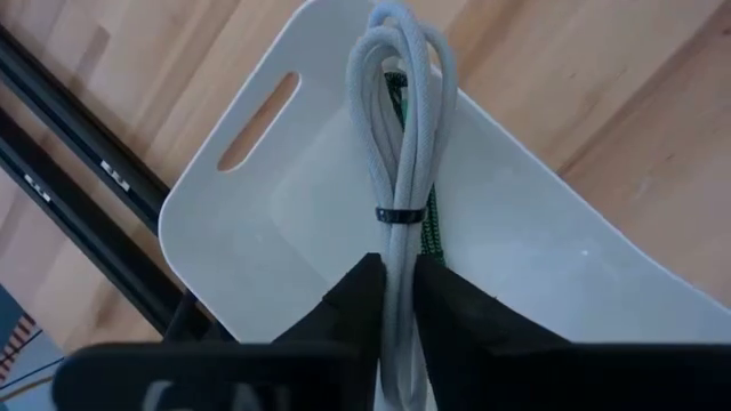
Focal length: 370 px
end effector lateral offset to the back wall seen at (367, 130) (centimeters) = No back wall in view
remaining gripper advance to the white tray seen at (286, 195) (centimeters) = 12.4
